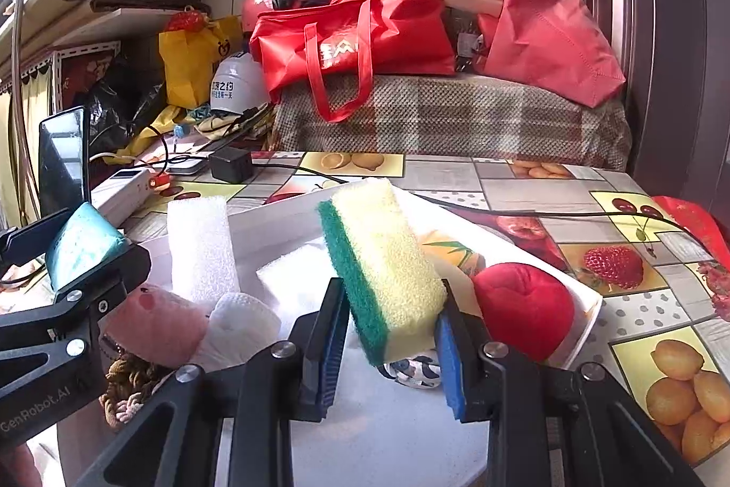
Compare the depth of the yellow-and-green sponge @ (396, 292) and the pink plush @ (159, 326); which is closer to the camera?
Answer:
The yellow-and-green sponge is closer to the camera.
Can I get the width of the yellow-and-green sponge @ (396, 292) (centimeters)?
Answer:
2.8 cm, roughly.
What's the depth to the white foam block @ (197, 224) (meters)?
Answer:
Roughly 0.221 m.
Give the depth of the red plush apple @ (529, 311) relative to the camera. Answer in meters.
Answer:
Roughly 0.159 m from the viewpoint.
